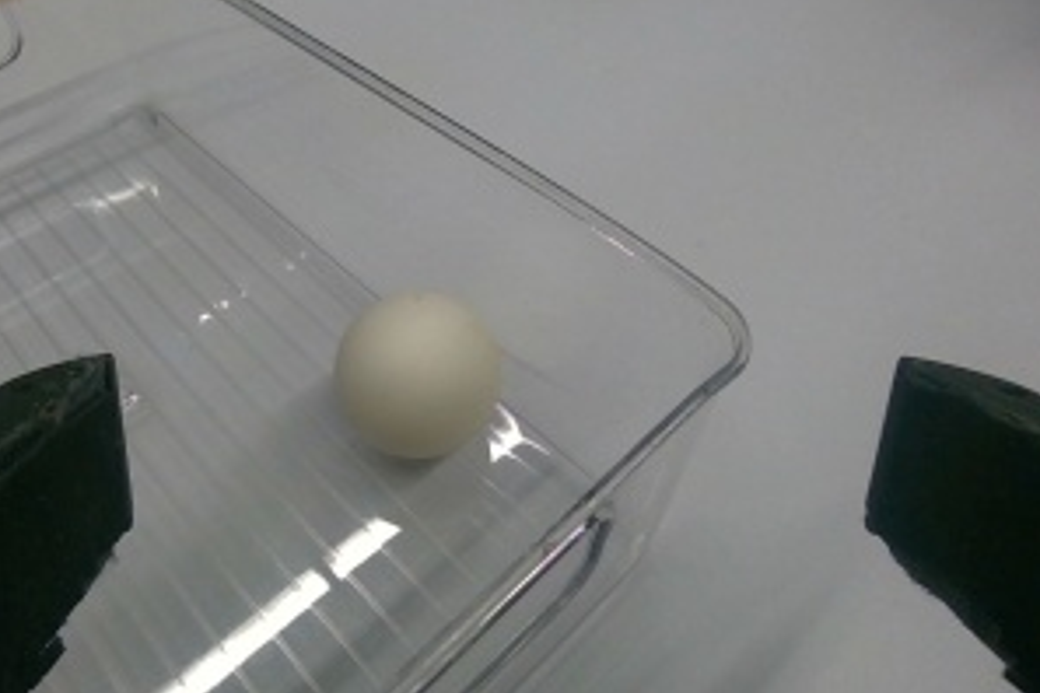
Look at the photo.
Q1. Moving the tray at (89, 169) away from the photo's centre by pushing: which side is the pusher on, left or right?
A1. Right.

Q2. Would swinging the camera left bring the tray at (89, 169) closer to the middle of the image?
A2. Yes.

